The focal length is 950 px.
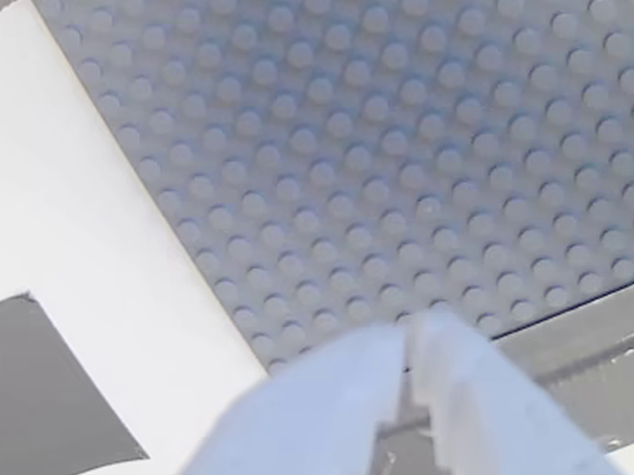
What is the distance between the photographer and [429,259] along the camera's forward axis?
201mm

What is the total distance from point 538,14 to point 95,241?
0.109 m

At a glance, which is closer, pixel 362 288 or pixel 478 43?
pixel 478 43

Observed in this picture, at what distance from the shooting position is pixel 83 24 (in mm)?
181

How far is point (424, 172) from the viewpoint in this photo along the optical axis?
19.0 centimetres

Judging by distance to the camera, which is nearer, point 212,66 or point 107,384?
point 212,66

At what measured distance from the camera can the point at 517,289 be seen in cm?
20.2

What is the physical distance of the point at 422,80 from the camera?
180mm

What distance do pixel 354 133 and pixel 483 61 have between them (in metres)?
0.030

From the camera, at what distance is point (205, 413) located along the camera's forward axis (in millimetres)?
232

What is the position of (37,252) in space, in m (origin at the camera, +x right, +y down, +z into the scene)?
(-0.065, 0.004, 0.212)

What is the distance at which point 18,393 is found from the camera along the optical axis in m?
0.235

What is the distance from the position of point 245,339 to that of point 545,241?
72 millimetres

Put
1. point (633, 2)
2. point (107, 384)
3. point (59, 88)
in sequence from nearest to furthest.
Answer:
point (633, 2)
point (59, 88)
point (107, 384)

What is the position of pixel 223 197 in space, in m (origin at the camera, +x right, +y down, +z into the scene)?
(-0.020, -0.008, 0.198)

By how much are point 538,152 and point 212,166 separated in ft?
0.218

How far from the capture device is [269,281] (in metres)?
0.208

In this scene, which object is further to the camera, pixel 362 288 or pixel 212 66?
pixel 362 288

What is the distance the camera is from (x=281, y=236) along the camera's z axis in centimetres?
20.1

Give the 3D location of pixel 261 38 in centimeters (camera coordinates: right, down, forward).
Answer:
(-1.1, -3.8, 17.9)

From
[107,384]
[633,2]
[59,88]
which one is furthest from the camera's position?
[107,384]

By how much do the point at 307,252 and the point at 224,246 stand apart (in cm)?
1.8

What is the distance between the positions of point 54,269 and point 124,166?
34mm
